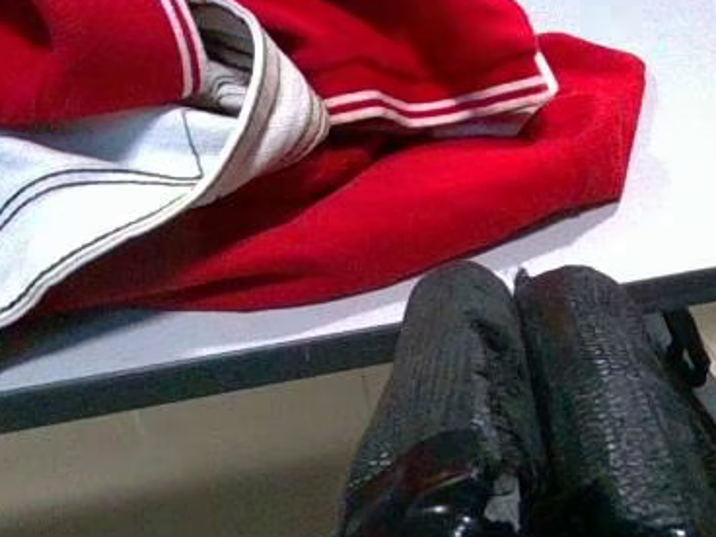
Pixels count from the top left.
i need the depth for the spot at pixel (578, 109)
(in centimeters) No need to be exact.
29

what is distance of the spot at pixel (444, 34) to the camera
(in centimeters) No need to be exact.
27

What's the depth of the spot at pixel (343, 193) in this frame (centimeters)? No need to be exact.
25

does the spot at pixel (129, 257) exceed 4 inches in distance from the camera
yes

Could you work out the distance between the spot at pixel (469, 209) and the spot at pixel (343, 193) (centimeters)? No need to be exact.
4

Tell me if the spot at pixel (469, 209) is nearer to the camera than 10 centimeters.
no

